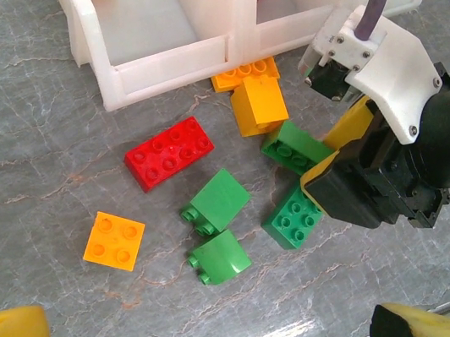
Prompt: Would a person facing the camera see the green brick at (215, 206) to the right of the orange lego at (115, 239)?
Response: No

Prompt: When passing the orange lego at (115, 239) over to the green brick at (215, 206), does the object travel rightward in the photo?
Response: Yes

